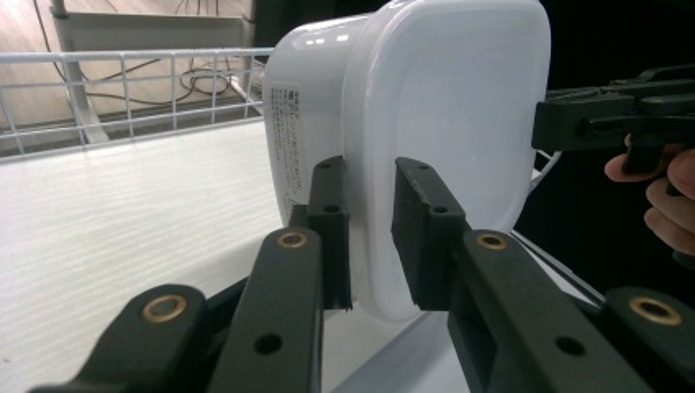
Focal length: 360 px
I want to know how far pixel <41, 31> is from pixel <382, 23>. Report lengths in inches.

Around 76.5 in, point to point.

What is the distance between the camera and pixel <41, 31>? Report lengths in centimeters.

I'd say 144.7 cm.

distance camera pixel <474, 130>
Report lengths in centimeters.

Around 16.9 cm.

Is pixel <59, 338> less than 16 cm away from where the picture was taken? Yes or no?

No

